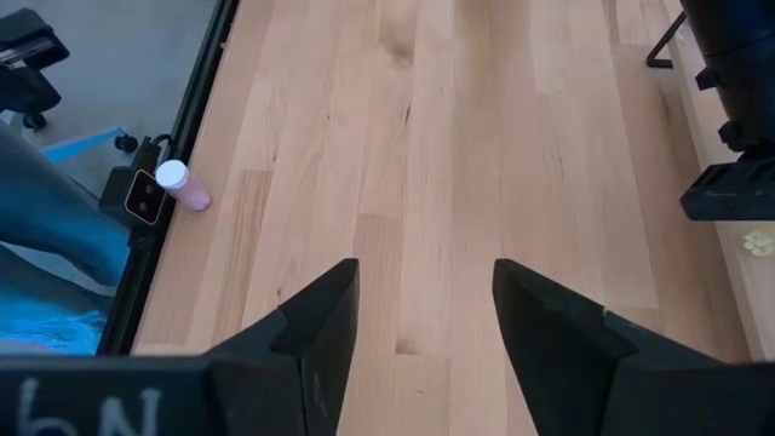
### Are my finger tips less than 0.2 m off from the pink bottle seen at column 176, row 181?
no

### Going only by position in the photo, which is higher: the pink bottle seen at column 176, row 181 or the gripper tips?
the pink bottle seen at column 176, row 181

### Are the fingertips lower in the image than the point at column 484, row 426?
no

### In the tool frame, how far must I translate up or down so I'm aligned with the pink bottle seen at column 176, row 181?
down: 0.037 m

